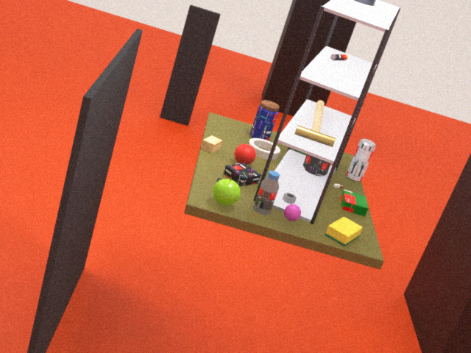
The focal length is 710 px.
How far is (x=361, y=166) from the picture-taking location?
226.2 centimetres

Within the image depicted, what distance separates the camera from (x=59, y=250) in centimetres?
190.7

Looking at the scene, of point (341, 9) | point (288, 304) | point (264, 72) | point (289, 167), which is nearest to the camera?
point (341, 9)

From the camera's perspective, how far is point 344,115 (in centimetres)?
224.2

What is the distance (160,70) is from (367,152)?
3.275 metres

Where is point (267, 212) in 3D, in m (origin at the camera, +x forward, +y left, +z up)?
(1.882, -0.085, -0.095)

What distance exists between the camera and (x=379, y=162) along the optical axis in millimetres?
4889

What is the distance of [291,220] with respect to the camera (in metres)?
1.889

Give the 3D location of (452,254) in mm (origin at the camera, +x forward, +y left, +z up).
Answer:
(2913, -893, -320)

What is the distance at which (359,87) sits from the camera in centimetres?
187.0

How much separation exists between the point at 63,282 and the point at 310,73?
40.34 inches

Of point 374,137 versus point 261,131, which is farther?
point 374,137

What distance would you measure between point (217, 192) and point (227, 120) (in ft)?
2.163

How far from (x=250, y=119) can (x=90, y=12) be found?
2133 mm

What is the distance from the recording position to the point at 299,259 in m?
3.338

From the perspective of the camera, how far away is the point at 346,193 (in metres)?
2.105

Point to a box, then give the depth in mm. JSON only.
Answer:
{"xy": [354, 203], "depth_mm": 2054}

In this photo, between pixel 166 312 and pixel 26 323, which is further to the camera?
pixel 166 312
